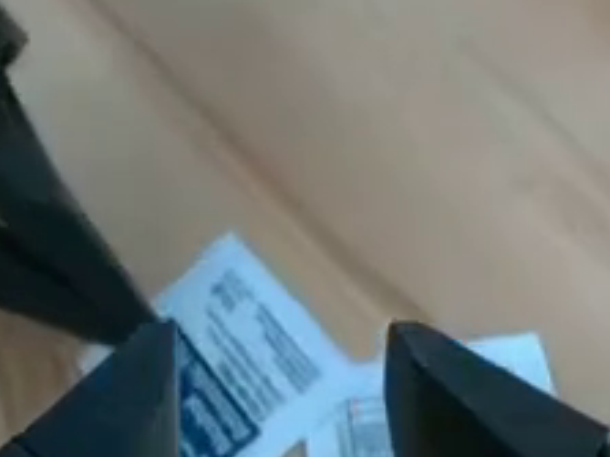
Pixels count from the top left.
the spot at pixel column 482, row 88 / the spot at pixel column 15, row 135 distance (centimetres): 11.2
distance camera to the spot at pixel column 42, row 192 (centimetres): 17.4
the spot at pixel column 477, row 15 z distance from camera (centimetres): 23.2
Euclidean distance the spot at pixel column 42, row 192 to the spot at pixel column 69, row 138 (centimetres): 7.1
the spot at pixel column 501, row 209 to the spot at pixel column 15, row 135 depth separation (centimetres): 3.4
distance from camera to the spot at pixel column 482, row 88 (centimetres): 22.1
